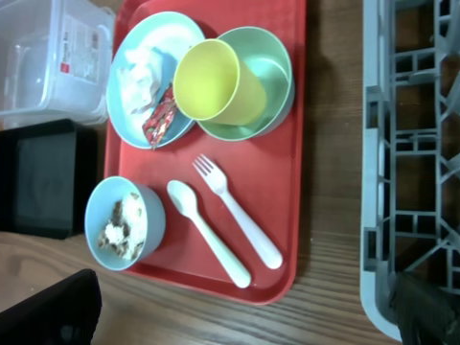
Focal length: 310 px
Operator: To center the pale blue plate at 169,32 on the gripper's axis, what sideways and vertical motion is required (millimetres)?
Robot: left: 108 millimetres / up: 69 millimetres
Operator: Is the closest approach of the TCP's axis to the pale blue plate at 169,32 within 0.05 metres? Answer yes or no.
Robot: no
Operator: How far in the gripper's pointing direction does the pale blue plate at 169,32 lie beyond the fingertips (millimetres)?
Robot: 393 millimetres
